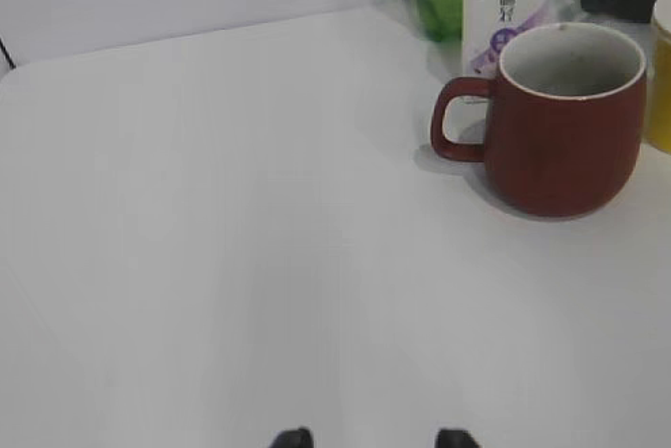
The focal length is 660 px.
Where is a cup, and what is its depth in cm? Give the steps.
Location: (593, 122)
Edges: (434, 107), (642, 126)
Span in the image = √((642 - 434)² + (126 - 107)²) = 209 px
Real span ≈ 11.4 cm
Depth = focal length × real span / span in the image = 660 × 11.4 / 209 = 36.0 cm
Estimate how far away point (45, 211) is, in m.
0.46
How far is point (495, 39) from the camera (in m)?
0.45
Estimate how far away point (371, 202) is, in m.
0.43
